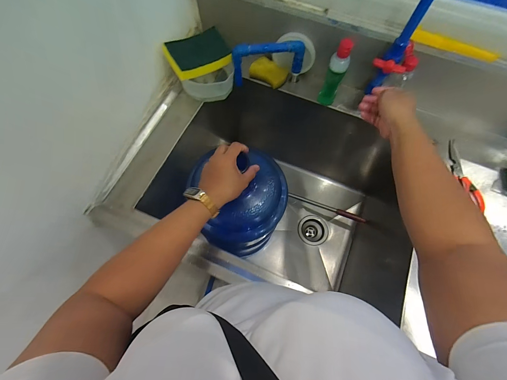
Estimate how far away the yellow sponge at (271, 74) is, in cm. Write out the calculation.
Opposite edges: (251, 63), (286, 80)
True span ≈ 10.9 cm
Span in pixels = √((286 − 251)² + (80 − 63)²) = 39 px
Focal length ≈ 230 px
Distance = focal length × true span ÷ span in pixels = 230 × 10.9 ÷ 39 = 64.3 cm
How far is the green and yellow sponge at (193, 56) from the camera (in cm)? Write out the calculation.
Opposite edges: (169, 64), (227, 45)
True span ≈ 15.1 cm
Span in pixels = √((227 − 169)² + (64 − 45)²) = 61 px
Distance = focal length × true span ÷ span in pixels = 230 × 15.1 ÷ 61 = 56.9 cm
